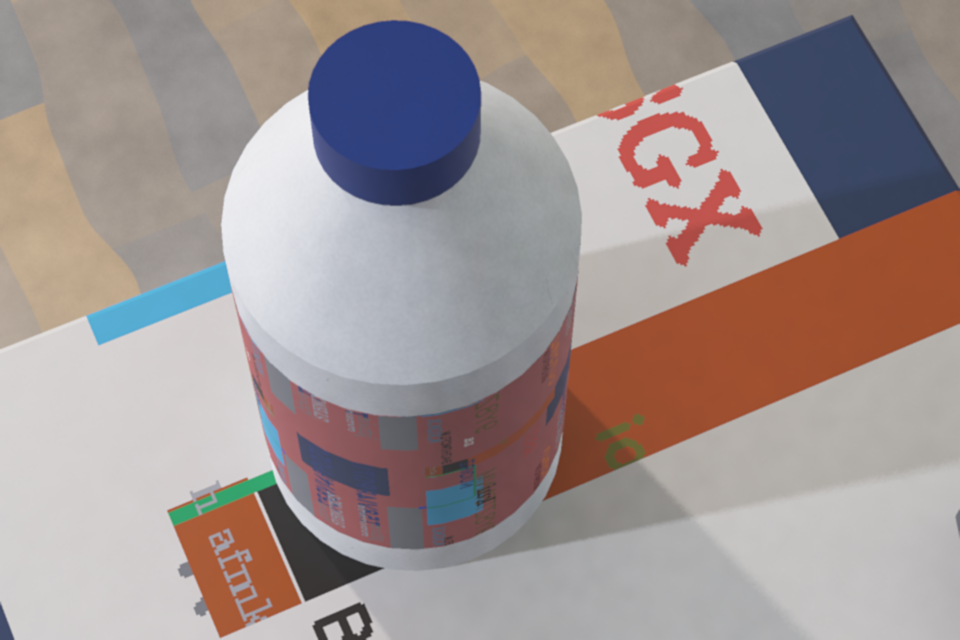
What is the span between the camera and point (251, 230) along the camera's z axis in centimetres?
41.6

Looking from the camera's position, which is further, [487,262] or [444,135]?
[487,262]

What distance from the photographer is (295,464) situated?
475 mm

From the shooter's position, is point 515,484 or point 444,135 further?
point 515,484

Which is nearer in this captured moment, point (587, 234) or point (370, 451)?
point (370, 451)

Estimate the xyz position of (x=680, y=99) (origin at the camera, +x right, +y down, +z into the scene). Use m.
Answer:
(0.051, -0.056, 0.561)

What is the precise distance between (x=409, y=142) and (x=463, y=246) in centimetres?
2.9

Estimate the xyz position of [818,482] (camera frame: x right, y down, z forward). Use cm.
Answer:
(7.9, 3.8, 51.7)

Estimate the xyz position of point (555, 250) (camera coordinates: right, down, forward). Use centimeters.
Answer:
(1.4, -1.3, 41.7)

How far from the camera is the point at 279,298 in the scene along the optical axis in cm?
41.2

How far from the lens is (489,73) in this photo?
1.371 meters

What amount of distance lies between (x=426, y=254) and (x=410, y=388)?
29mm

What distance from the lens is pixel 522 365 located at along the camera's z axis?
0.425 m

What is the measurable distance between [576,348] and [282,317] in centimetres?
13.3

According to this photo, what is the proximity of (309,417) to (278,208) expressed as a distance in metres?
0.051

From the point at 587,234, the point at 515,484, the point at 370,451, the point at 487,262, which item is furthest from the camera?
the point at 587,234

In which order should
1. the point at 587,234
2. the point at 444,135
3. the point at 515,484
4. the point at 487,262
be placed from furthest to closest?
1. the point at 587,234
2. the point at 515,484
3. the point at 487,262
4. the point at 444,135

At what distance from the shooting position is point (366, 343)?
1.338 ft

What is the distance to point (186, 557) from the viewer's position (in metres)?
0.509

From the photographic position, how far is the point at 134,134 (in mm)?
1352

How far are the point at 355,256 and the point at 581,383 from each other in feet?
0.456

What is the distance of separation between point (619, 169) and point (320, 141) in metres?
0.181

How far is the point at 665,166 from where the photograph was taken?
1.814ft
